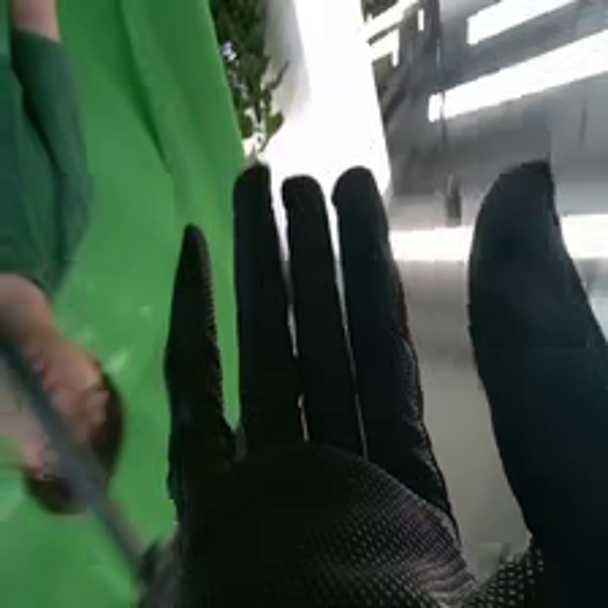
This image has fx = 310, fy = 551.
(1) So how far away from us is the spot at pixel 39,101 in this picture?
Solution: About 59.0 centimetres
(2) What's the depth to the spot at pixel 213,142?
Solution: About 120.5 centimetres
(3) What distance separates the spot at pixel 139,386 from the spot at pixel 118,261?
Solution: About 32.9 centimetres
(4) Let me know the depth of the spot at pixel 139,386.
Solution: About 125.0 centimetres
